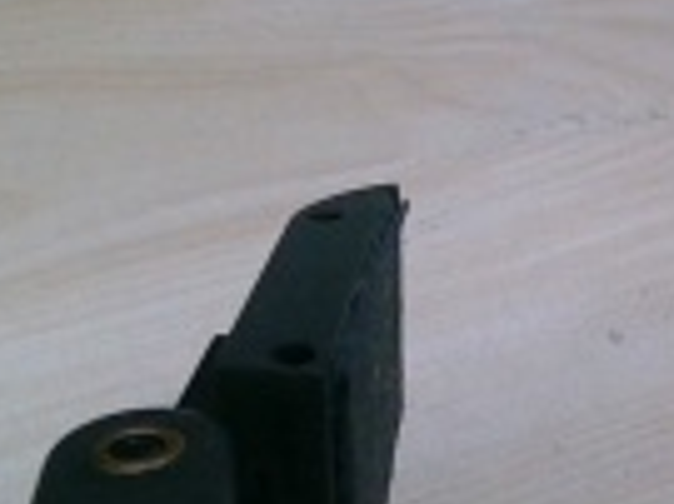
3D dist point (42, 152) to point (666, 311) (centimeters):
13
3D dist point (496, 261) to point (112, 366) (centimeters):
8
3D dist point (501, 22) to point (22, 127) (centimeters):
11
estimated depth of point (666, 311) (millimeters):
214
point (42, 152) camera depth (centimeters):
22
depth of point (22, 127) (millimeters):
226
